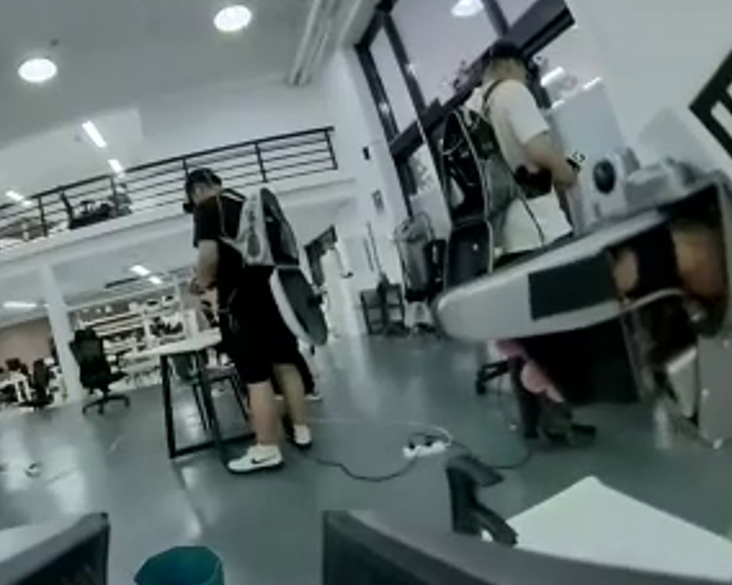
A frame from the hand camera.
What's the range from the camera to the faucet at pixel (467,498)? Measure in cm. Its depth is about 49.6 centimetres.
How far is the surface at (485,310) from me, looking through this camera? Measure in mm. It's 181 millimetres away.
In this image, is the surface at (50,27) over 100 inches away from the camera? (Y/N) Y
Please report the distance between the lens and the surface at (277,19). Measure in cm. Roughly 597.0 centimetres from the viewpoint.
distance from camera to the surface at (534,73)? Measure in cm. It's roughly 363.7 centimetres from the lens.
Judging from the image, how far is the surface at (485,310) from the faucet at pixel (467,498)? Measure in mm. Looks like 417 millimetres.
